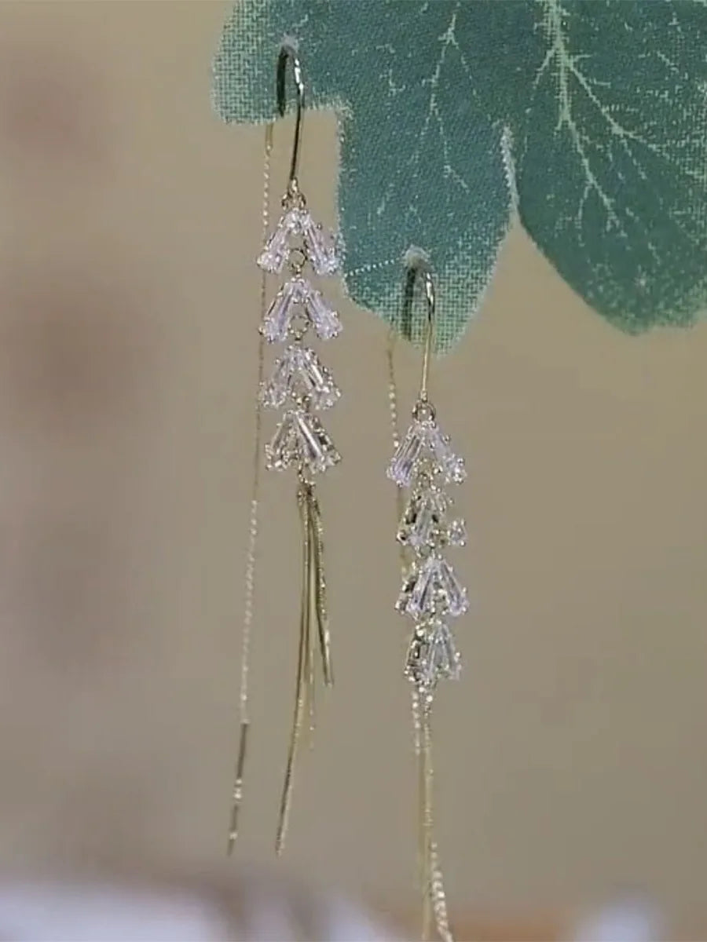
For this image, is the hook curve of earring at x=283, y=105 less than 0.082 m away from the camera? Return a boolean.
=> false
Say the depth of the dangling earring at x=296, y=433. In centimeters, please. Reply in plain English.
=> The distance from the camera to the dangling earring at x=296, y=433 is 17.9 cm.
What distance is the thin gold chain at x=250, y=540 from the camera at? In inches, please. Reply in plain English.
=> The camera sees the thin gold chain at x=250, y=540 at a depth of 7.5 in.
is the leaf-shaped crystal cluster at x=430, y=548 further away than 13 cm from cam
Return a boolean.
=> true
